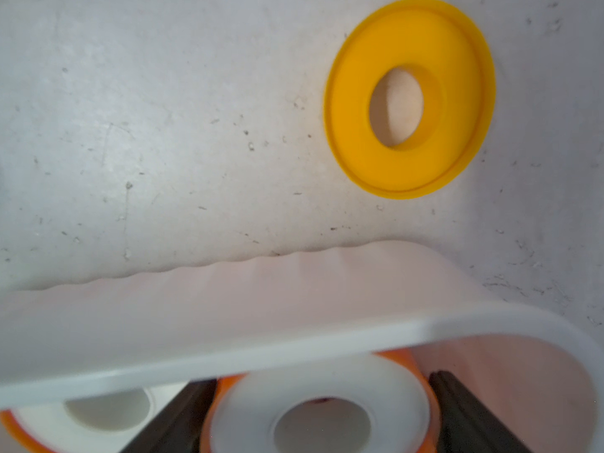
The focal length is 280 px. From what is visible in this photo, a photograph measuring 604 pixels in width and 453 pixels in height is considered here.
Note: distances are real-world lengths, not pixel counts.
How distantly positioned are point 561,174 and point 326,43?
0.114 metres

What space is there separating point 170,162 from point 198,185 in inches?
0.48

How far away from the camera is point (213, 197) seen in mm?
116

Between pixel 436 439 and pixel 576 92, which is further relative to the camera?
pixel 576 92

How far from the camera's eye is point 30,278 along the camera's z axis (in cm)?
12.4

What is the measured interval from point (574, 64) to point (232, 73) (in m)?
0.131

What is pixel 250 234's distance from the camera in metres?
0.122

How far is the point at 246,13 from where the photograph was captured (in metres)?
0.095

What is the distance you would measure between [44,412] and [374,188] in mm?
148

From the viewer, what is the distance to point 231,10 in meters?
0.095

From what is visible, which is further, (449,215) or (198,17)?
(449,215)

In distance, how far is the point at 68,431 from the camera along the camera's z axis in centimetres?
11.8

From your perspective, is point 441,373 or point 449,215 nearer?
point 441,373

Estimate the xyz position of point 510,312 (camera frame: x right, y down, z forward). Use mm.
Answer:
(47, 18, 60)

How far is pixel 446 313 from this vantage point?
60 mm

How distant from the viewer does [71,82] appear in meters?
0.101

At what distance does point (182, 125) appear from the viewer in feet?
0.348

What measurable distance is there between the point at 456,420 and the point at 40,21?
0.169 metres

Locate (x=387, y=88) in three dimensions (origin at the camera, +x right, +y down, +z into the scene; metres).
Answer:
(0.032, -0.048, 0.104)

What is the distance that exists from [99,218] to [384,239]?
0.118 m

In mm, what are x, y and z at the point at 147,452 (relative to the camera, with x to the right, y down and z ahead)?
(-35, 48, 66)
